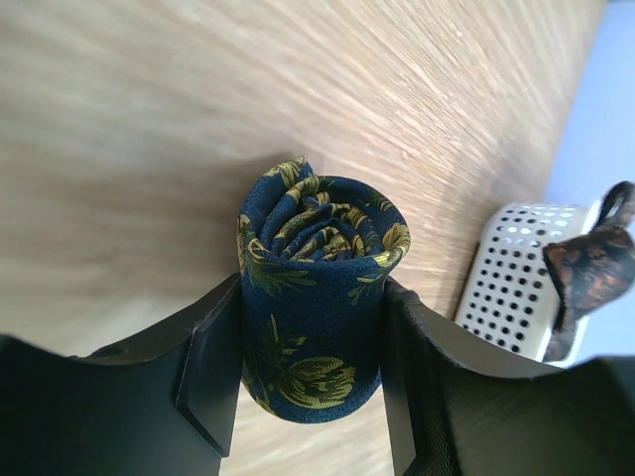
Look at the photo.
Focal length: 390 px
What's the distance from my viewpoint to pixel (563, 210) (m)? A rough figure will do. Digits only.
0.34
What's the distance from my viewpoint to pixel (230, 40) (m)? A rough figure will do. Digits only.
0.14
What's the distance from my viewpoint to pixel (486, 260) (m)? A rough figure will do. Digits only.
0.37
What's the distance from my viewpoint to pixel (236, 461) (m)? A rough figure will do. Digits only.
0.21
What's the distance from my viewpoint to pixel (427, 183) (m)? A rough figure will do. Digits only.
0.28
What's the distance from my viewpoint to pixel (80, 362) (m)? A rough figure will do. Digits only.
0.04
